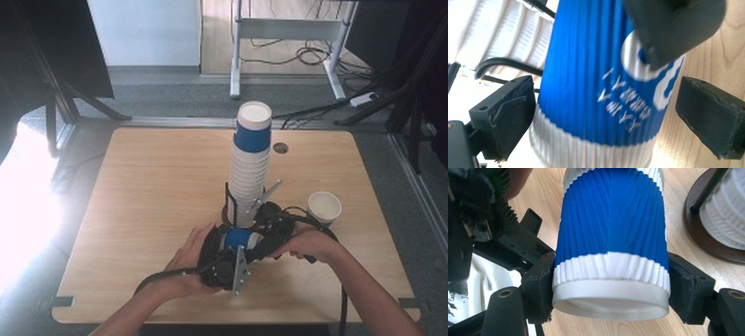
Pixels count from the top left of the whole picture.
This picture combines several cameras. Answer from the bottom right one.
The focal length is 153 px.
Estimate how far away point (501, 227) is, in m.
0.11
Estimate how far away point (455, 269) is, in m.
0.09
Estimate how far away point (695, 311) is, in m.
0.07
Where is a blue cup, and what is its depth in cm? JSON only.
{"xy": [610, 220], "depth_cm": 6.4}
